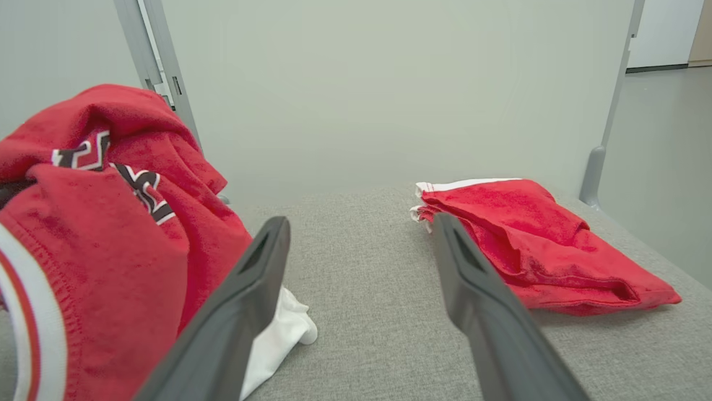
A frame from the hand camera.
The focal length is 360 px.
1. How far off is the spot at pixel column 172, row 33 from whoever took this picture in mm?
645 millimeters
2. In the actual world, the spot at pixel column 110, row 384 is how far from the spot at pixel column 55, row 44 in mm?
735 millimeters
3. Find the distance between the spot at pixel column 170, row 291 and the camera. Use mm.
189 millimeters
